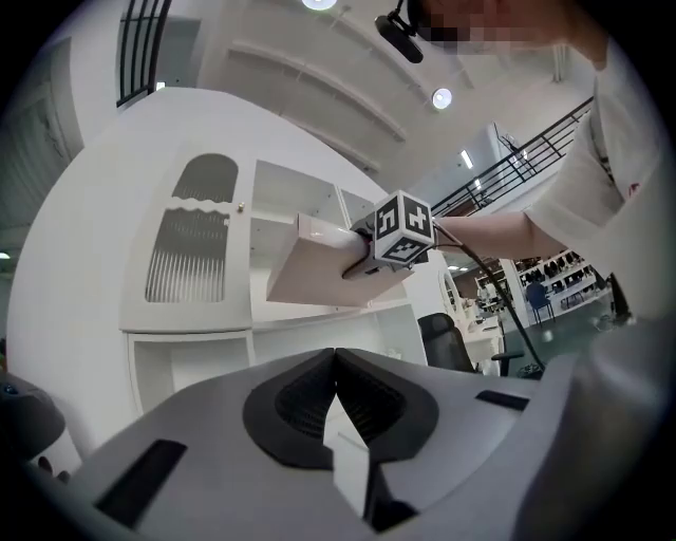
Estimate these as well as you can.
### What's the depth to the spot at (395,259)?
0.8 ft.

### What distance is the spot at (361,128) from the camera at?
11.6 ft.

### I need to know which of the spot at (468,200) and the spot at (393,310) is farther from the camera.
The spot at (468,200).

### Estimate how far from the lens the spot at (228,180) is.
1.3 ft.

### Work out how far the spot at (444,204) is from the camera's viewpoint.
12.9 ft.

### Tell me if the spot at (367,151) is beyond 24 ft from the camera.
No.

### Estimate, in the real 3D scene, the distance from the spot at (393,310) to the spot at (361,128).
16.4 ft.

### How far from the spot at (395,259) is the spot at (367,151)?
17.6 ft.

